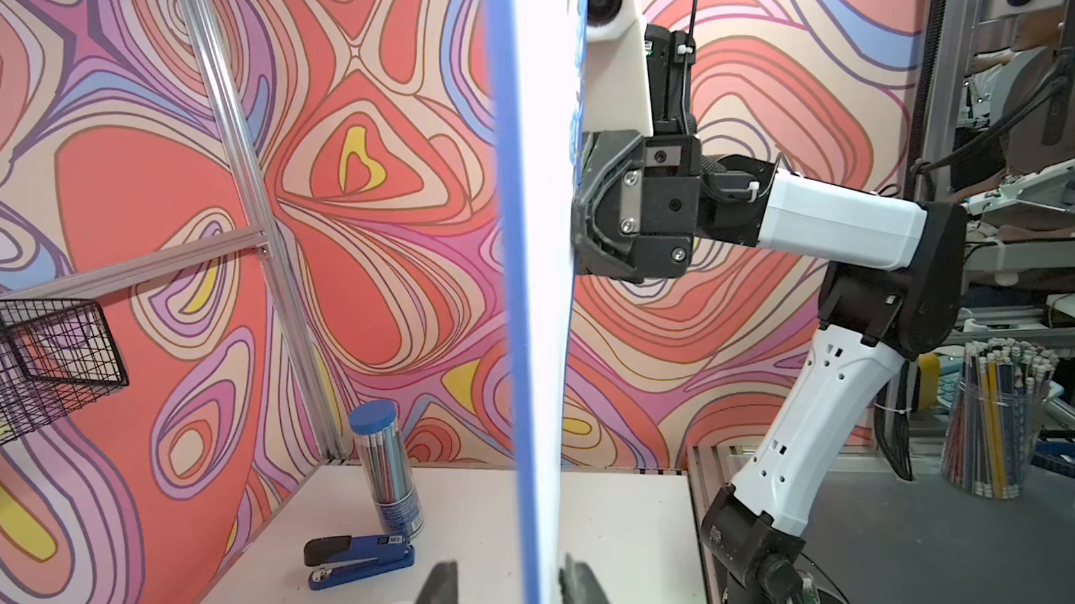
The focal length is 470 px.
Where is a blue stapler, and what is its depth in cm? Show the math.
Location: (344, 560)
Opposite edges: (306, 566), (412, 546)
Span in the image = sqrt((412 - 306)**2 + (566 - 546)**2) = 108 px
True span ~ 15.5 cm
Depth = focal length * true span / span in the image = 470 * 15.5 / 108 = 67.5 cm
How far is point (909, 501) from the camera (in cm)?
63.2
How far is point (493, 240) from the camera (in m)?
0.772
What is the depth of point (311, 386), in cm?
99.5
